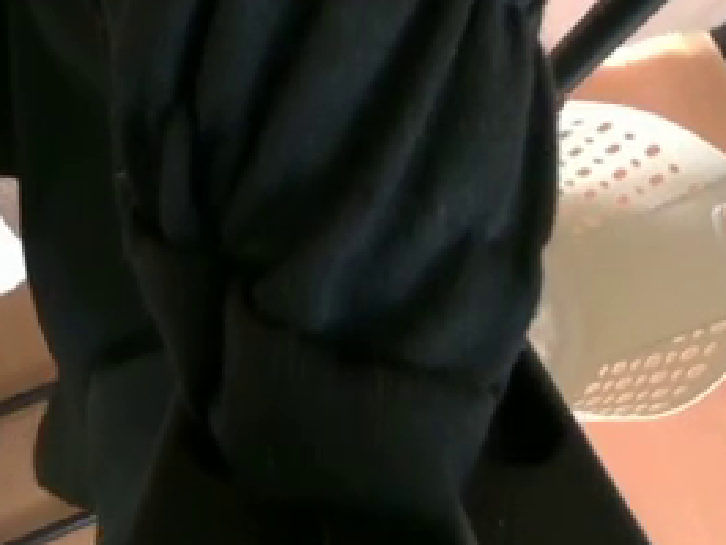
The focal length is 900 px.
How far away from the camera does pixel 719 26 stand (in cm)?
151.5

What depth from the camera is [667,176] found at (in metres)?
1.123

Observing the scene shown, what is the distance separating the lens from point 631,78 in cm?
147.8

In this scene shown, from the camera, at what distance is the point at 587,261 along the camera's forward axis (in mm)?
1253

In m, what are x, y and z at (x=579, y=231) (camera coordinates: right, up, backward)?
(0.294, 0.059, -1.251)

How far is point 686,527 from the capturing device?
125.7cm

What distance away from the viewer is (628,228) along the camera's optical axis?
1190mm

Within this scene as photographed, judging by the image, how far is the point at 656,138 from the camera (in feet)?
3.607

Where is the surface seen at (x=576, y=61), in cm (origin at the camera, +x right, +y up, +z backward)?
(9.0, 9.0, -38.3)

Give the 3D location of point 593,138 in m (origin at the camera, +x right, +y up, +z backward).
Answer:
(0.285, 0.169, -1.136)

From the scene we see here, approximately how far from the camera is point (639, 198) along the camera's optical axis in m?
1.160

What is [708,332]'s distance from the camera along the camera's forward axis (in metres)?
1.060
